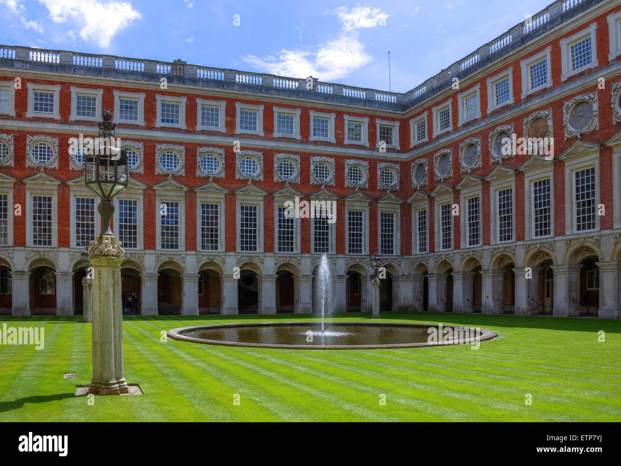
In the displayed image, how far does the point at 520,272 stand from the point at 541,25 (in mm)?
15325

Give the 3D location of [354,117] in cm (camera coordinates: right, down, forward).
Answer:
(366, -952, 4834)

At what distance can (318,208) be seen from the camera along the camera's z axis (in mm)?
46594

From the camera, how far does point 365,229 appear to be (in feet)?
157

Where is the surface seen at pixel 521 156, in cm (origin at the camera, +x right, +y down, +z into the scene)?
(1340, -483, 3707)

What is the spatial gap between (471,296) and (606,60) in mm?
18407

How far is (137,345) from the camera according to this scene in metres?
18.6

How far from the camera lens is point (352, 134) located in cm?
4841

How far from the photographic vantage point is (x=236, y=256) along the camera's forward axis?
44.2 metres

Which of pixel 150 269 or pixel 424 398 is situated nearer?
pixel 424 398

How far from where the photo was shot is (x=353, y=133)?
4847cm

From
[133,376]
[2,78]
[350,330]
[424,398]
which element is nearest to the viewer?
[424,398]

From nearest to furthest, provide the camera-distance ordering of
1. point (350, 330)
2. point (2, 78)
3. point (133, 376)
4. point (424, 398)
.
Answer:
point (424, 398) < point (133, 376) < point (350, 330) < point (2, 78)

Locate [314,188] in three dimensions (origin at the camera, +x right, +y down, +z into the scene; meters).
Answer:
(0.35, -3.51, 46.50)

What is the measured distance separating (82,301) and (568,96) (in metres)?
38.0

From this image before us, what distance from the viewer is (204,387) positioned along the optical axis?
1082cm

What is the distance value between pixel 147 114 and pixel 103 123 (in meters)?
32.7

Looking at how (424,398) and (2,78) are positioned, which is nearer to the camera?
(424,398)

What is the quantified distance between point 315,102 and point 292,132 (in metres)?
3.03

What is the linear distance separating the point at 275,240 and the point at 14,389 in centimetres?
3480

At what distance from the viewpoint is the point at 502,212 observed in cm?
3907

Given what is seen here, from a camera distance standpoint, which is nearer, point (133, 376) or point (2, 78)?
point (133, 376)

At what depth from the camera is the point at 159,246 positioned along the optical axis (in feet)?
140
